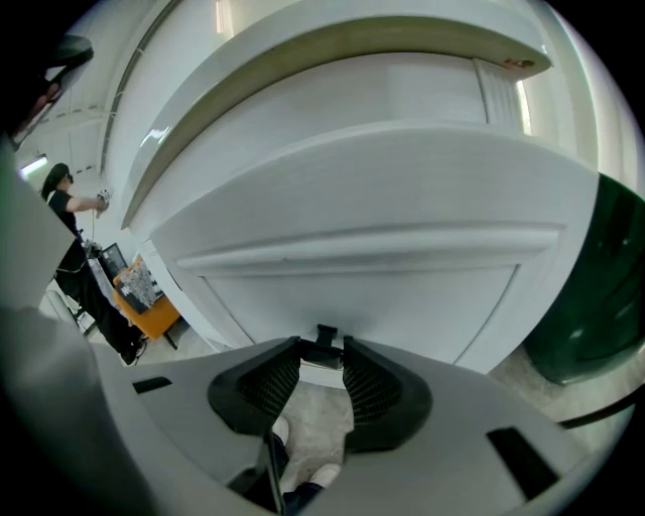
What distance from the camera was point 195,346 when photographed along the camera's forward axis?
2.349ft

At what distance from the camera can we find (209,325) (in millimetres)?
485
